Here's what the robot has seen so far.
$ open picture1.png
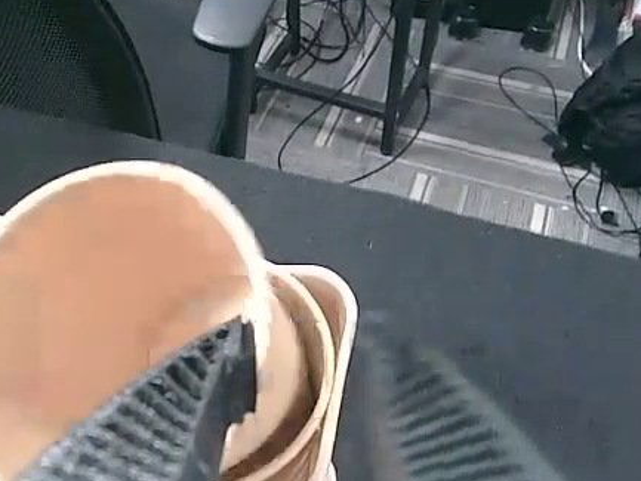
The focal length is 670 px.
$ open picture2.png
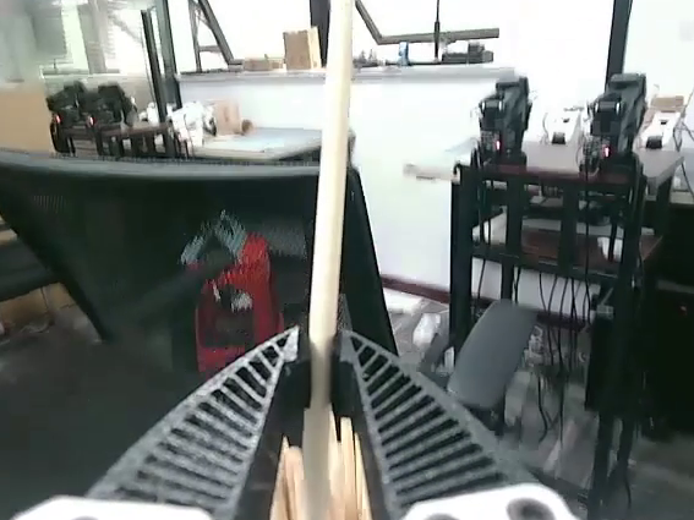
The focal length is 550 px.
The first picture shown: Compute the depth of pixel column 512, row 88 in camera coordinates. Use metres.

1.47 metres

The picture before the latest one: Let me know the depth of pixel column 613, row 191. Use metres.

1.28 metres

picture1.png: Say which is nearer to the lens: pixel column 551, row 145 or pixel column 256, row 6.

Pixel column 256, row 6

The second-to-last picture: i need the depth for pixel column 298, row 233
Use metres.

0.40 metres

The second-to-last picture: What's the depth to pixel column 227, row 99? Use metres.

0.74 metres

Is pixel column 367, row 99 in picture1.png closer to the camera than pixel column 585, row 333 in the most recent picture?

Yes

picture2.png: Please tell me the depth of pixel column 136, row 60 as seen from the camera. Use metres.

2.70 metres

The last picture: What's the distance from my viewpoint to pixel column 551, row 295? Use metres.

1.72 metres

